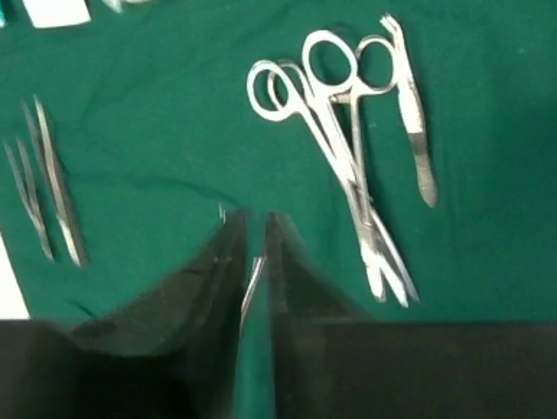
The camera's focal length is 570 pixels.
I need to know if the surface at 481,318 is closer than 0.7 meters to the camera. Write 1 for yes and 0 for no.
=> 1
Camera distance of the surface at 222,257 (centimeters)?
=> 11.1 centimeters
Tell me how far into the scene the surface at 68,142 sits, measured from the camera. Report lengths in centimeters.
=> 40.9 centimeters
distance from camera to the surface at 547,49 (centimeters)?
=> 24.8 centimeters
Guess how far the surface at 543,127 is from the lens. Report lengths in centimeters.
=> 26.2 centimeters
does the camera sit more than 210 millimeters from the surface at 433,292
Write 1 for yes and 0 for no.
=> 1
